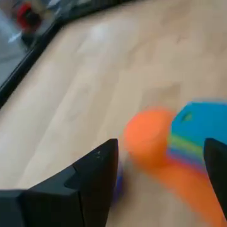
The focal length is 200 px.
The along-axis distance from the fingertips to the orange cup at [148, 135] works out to 6.7 cm.
